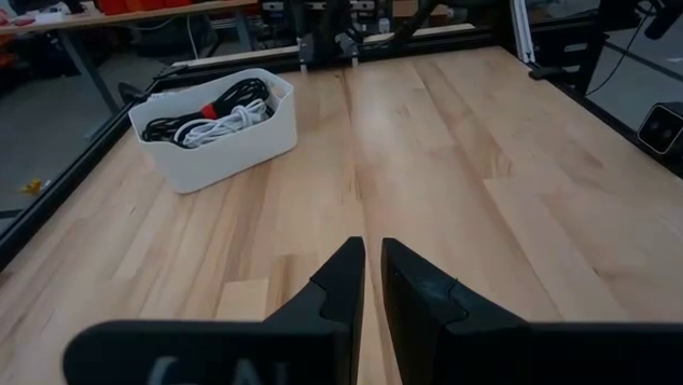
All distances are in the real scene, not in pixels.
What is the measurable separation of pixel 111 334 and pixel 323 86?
0.658 meters

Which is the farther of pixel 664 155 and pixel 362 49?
pixel 362 49

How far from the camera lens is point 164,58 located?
2.749m

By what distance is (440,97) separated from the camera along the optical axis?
568mm

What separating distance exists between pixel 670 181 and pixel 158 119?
61.9cm

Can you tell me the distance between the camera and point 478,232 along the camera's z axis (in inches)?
13.33

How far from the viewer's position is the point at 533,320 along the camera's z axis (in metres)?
0.264

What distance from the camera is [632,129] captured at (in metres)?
0.430

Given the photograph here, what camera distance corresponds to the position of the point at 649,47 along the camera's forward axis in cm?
258.5

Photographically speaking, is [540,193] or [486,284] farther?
[540,193]

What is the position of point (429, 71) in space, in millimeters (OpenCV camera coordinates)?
(166, -228, 658)

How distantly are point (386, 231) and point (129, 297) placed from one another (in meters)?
0.251

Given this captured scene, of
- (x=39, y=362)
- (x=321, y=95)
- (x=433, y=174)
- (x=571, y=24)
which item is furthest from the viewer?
(x=571, y=24)

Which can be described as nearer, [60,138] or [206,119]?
[206,119]

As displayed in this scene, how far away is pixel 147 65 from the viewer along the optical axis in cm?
331.8

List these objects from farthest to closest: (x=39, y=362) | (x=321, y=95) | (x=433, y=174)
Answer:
(x=321, y=95)
(x=433, y=174)
(x=39, y=362)

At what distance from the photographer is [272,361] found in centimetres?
3.4

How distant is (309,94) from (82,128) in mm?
2662

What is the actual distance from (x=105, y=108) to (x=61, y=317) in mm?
3033

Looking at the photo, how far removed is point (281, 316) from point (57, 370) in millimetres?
325

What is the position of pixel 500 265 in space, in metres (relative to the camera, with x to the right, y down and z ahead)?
(0.141, 0.065, 0.306)

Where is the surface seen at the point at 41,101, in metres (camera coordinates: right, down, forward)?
(-2.617, -0.790, 3.046)

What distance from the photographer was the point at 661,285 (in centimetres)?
27.5
